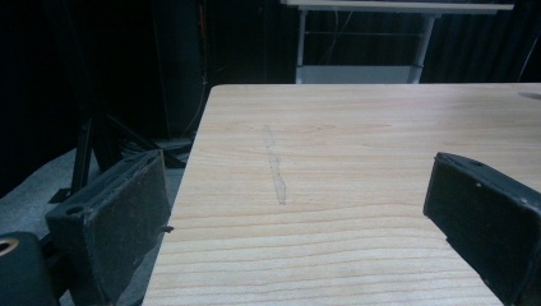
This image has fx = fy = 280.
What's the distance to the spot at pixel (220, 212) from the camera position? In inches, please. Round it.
8
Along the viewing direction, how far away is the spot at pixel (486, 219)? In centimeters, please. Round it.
7
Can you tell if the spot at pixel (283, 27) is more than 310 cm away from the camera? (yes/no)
no
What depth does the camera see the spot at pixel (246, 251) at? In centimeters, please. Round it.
17
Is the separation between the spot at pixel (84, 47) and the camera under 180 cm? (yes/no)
yes
